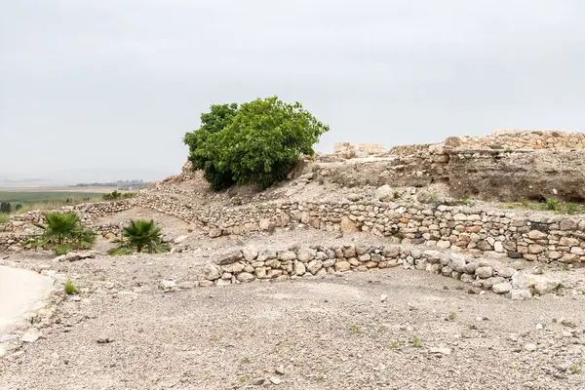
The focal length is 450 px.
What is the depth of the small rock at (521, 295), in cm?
722.7
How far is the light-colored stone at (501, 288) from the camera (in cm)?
751.2
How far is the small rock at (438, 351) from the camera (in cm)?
523.0
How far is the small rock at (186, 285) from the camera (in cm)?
839.8
